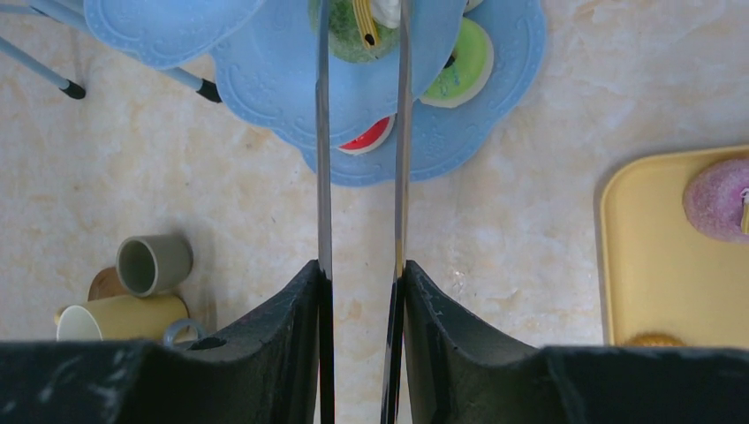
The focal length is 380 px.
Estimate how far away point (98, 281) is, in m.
0.507
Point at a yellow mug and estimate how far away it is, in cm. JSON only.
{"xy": [125, 317], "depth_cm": 38.3}
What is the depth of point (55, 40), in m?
0.527
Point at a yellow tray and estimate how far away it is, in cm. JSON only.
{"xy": [675, 271], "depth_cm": 26.4}
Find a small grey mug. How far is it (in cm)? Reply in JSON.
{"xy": [155, 256], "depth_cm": 39.6}
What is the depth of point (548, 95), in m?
0.291
